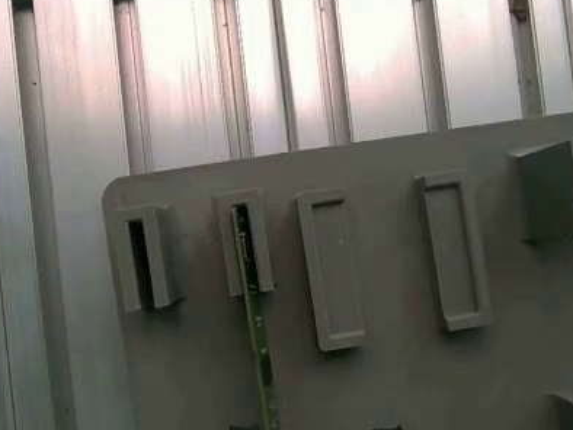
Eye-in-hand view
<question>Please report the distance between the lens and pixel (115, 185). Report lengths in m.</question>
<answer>It's roughly 0.220 metres from the lens.</answer>
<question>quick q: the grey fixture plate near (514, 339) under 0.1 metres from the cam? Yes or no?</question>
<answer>No.</answer>
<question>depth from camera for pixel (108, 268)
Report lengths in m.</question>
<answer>0.223 metres.</answer>
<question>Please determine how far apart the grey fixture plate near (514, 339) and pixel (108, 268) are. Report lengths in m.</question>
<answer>Roughly 0.160 metres.</answer>
